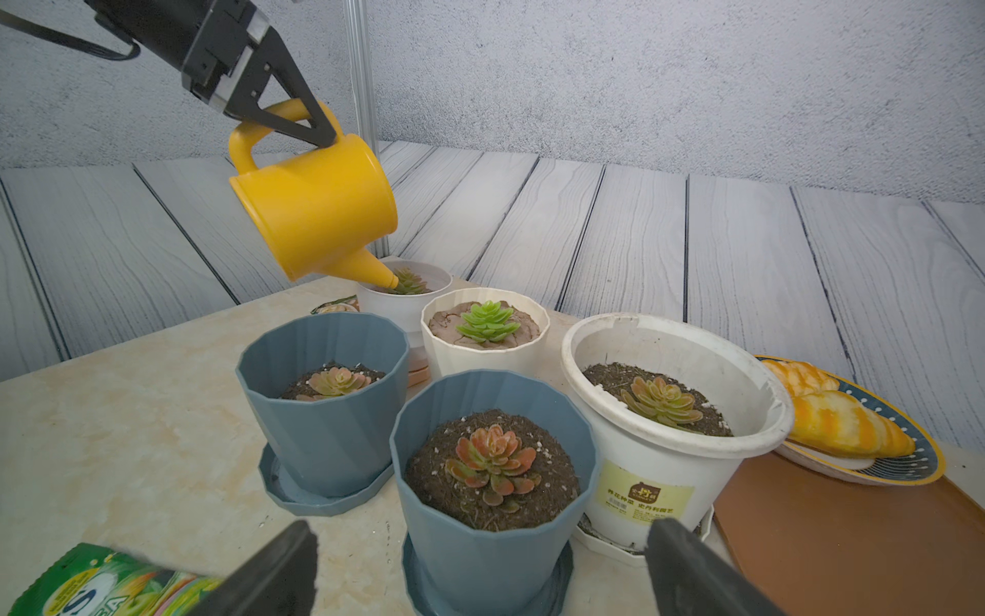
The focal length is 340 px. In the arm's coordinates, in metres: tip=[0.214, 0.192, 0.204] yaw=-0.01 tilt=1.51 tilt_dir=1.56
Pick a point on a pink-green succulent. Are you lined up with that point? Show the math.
Pink-green succulent: pixel (408, 281)
Spot straight below the gripper: below the image
Gap right in the image ≈ -0.103 m
Gap up in the image ≈ 0.366 m
Image right, in the arm's axes = (cos(yaw), sin(yaw)) = (cos(-0.01), sin(-0.01)) = (1.000, -0.010)
Image up, in the arm's axes = (-sin(yaw), cos(yaw)) = (0.010, 1.000)
Move = gap right × image right + gap up × image up = -0.103 × (1.000, -0.010) + 0.366 × (0.010, 1.000) = (-0.099, 0.367) m
New position = tip + move = (0.214, 0.192) + (-0.099, 0.367) = (0.115, 0.559) m
Distance to move = √((-0.099)² + 0.367²) = 0.380 m
Lined up (within 0.02 m)? 0.380 ≥ 0.02, so no
